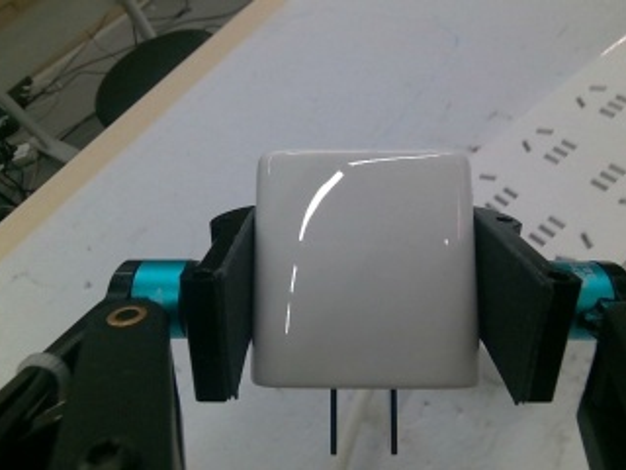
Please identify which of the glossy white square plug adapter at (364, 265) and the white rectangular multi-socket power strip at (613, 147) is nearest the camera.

the glossy white square plug adapter

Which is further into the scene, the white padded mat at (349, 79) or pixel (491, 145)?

the white padded mat at (349, 79)

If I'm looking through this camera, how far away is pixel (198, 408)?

21.7 cm

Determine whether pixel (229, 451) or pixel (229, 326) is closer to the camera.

pixel (229, 326)

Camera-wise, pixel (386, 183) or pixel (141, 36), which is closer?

pixel (386, 183)

